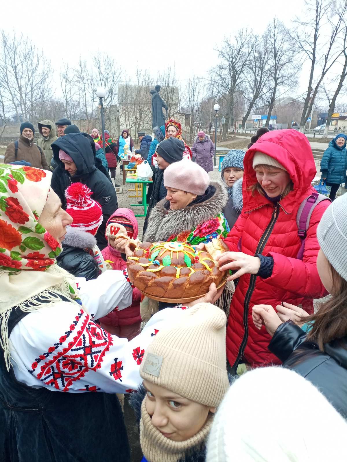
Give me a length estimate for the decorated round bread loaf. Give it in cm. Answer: 34.4
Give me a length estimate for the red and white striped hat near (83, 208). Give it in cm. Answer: 29.4
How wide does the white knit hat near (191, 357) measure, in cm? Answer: 21.7
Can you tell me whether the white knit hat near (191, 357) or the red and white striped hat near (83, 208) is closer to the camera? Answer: white knit hat
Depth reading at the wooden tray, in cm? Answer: 109.4
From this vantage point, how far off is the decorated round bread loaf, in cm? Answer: 113.2
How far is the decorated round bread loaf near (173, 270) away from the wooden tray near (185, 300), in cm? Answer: 10.9
